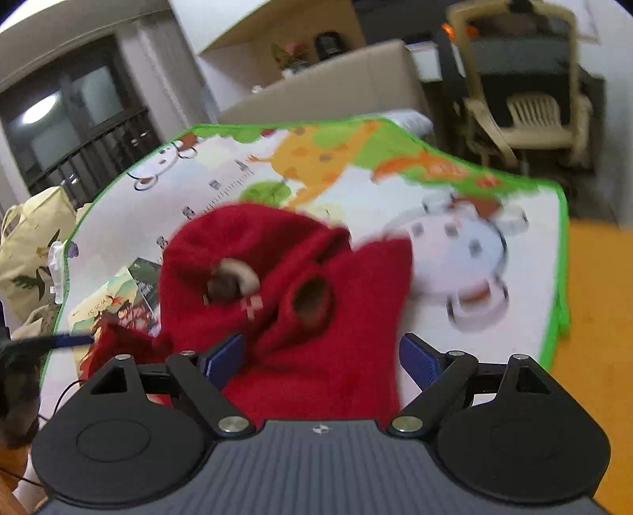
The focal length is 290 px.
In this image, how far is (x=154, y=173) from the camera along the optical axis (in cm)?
68.2

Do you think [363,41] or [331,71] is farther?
[363,41]

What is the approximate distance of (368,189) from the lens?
0.589 metres

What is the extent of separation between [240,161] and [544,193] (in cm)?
72.0

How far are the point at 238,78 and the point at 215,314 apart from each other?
2.339 metres

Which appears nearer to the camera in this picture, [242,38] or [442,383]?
[442,383]

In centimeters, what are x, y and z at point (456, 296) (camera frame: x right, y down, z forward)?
(13.3, 2.7, 26.8)

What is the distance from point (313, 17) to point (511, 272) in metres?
2.100

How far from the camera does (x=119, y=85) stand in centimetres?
189.1

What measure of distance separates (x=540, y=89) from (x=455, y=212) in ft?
2.561

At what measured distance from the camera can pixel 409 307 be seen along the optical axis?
281mm

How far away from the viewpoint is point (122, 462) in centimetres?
3.5

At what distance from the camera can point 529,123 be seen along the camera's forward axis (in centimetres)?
70.6

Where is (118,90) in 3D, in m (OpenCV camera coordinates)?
(-1.917, -1.668, 1.899)

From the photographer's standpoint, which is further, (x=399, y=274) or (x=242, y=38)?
(x=242, y=38)

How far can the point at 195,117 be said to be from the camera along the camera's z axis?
94.01 inches

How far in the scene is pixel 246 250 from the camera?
0.943 ft

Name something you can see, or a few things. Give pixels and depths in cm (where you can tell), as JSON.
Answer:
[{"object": "picture book", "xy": [119, 305], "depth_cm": 50.9}, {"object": "beige sofa", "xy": [336, 91], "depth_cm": 130.1}, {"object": "red fleece dragon costume", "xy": [301, 301], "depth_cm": 25.9}, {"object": "cartoon play mat", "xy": [467, 254], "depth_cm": 30.7}, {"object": "cream tote bag", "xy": [28, 246]}]
